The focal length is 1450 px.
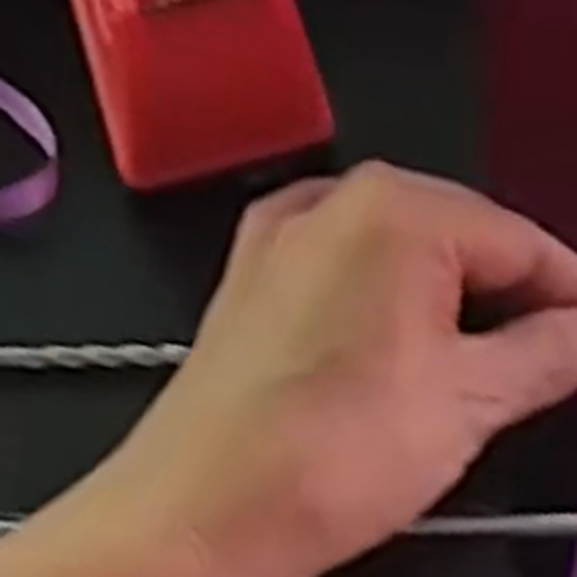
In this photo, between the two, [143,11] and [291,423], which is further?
[143,11]

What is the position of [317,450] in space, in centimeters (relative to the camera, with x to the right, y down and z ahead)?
(0.6, 3.3, 29.5)

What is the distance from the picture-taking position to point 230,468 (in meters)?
0.293

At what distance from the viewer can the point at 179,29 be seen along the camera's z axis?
36.7 cm

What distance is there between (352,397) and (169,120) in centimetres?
11.3

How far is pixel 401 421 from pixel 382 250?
0.120ft

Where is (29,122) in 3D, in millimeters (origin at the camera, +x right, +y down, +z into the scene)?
(-79, -51, 443)

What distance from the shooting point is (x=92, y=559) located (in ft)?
0.924

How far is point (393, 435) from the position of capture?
0.303 m

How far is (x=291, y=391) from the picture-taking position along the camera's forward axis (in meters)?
0.301

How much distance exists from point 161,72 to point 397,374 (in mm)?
114

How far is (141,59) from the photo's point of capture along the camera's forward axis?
0.370 meters

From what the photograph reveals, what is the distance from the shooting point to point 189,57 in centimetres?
37.2

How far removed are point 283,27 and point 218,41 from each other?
1.8 cm

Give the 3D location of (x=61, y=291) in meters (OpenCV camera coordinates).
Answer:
(-0.074, 0.001, 0.472)

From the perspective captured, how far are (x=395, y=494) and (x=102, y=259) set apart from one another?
0.179m

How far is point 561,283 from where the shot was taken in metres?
0.345

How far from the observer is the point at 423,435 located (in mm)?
308

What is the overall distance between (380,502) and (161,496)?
47 millimetres
